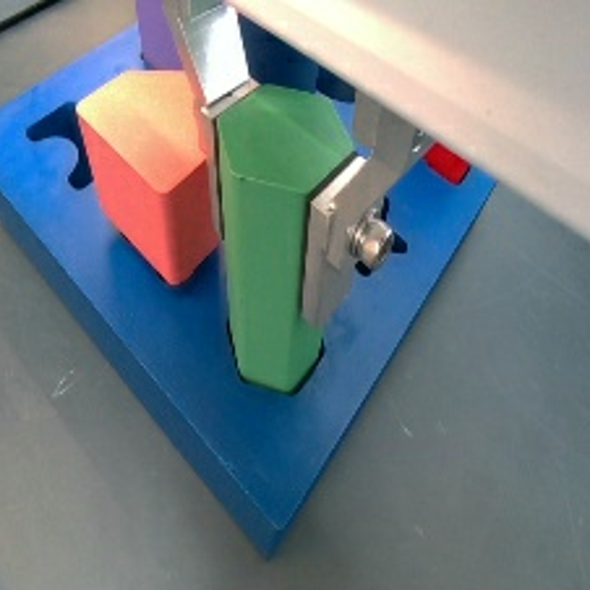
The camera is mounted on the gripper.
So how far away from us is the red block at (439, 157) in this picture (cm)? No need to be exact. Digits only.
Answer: 23
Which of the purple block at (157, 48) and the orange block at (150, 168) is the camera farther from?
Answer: purple block
